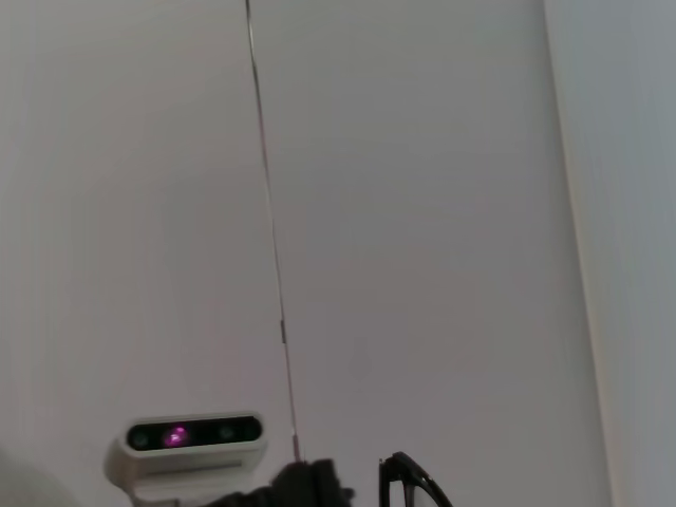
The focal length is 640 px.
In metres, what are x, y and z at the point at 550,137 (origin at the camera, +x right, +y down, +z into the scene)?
(0.221, -0.126, 0.690)

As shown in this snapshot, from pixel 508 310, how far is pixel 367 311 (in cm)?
17.0

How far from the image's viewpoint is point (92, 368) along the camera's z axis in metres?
0.66

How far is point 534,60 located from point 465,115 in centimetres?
9.2

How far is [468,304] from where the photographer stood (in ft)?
2.43

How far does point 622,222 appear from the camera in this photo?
64.2 centimetres

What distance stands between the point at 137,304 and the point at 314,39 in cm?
35.6

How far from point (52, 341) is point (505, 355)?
1.603ft

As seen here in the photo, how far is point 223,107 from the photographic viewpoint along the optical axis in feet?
2.35

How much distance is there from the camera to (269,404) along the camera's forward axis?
0.69 metres

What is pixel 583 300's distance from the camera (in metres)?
0.71

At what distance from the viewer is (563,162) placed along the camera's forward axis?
0.69m

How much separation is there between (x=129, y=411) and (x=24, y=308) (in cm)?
14.8

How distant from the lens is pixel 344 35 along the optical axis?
2.443ft

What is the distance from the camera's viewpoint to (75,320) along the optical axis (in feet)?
2.16

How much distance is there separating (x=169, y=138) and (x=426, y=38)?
31.1 centimetres

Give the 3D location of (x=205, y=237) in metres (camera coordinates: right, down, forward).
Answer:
(-0.152, -0.020, 0.696)

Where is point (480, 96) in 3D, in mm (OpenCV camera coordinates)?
(153, -179, 727)
